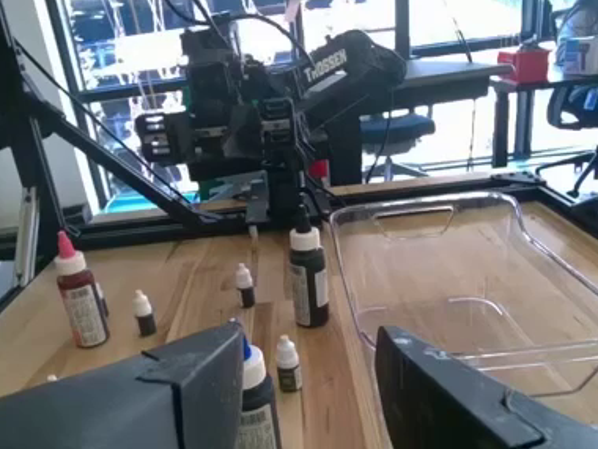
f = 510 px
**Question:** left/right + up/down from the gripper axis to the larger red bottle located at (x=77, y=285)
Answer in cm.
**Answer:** In the tool frame, pointing the fingers straight at the larger red bottle located at (x=77, y=285) calls for a shift of 19.3 cm left and 14.2 cm down.

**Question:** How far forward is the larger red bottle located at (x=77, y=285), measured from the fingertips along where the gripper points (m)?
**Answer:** The larger red bottle located at (x=77, y=285) is 0.355 m ahead.

